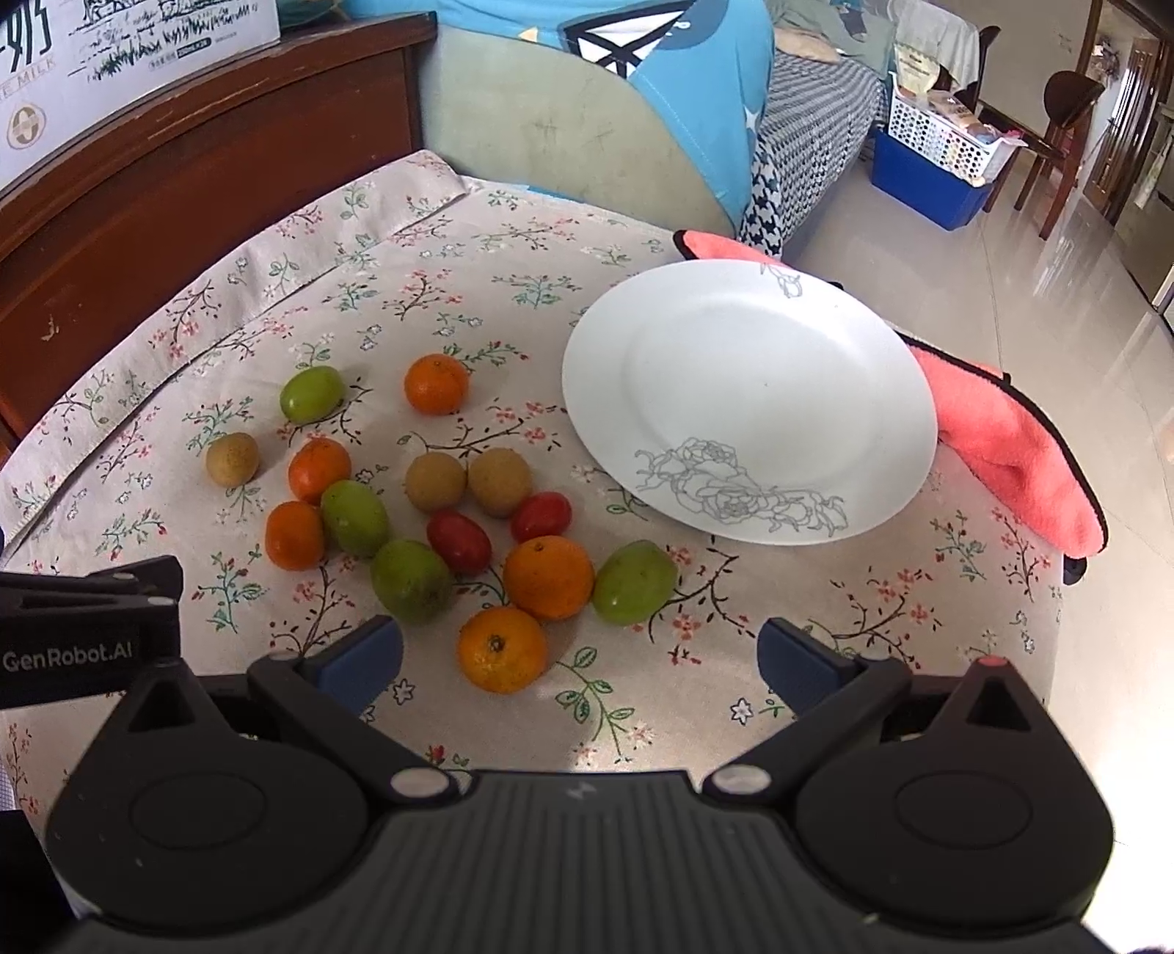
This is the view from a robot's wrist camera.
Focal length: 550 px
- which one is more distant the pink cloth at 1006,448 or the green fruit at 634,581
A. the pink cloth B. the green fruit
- A
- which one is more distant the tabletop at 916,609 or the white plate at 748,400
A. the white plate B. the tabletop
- A
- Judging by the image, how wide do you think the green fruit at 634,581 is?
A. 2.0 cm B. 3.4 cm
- B
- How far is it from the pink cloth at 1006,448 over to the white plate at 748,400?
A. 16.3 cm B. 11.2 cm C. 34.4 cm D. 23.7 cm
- A
